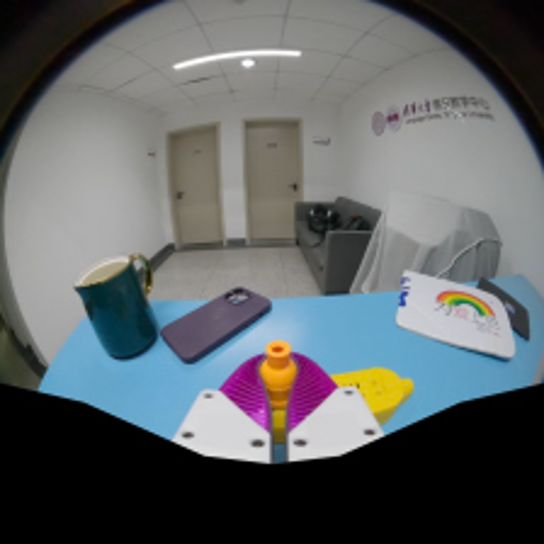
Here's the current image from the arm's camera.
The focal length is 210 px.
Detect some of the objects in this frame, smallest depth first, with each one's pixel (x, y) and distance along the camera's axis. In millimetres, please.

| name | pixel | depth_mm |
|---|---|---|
| yellow plastic object | [278, 372] | 125 |
| yellow plastic object | [382, 389] | 152 |
| dark green mug | [120, 314] | 199 |
| purple smartphone | [200, 331] | 267 |
| gray sofa | [333, 263] | 1677 |
| black bag | [355, 222] | 2050 |
| black bag | [321, 219] | 2537 |

